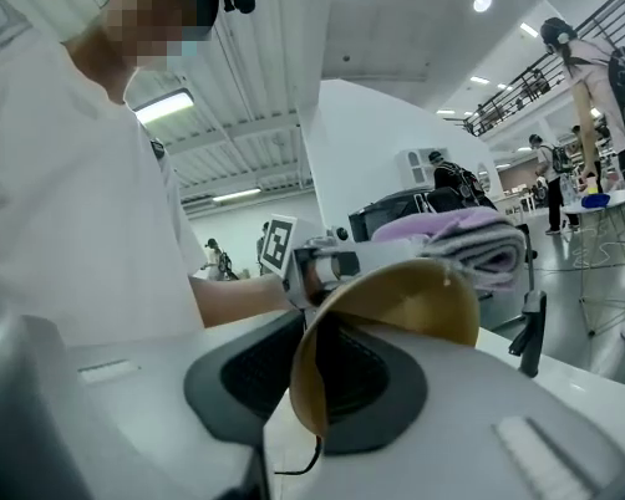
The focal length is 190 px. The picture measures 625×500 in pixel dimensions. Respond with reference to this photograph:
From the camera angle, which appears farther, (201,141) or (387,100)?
(387,100)

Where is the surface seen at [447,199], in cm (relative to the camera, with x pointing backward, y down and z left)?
(-102.0, -29.4, -86.6)

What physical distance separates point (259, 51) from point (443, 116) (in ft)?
23.743

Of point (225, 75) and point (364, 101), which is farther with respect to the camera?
point (364, 101)

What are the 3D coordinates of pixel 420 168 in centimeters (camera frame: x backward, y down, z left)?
(-240.0, -116.8, -162.1)

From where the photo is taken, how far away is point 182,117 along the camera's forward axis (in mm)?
1618

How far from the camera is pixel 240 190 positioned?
13.379 ft

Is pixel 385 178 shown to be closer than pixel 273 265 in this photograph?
No

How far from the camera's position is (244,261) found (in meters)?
5.082

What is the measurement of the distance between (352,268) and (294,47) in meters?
1.890

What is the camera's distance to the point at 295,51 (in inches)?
41.22

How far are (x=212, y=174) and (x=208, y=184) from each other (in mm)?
389

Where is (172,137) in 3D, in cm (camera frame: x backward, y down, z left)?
(-191.1, -145.8, 193.3)

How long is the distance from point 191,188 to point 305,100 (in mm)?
3421

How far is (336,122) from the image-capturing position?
2439mm

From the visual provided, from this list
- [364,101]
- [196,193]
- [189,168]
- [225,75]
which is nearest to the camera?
[225,75]

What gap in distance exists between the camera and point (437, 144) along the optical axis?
2534mm

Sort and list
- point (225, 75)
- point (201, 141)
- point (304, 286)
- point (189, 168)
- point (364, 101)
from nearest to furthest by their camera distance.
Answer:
point (304, 286), point (225, 75), point (201, 141), point (364, 101), point (189, 168)

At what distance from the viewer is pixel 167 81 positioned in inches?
41.36

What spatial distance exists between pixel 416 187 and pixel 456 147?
140.3 cm

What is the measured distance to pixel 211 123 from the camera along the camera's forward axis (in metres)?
1.899

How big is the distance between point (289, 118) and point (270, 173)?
5.592 feet

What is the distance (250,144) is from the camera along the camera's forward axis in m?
2.669
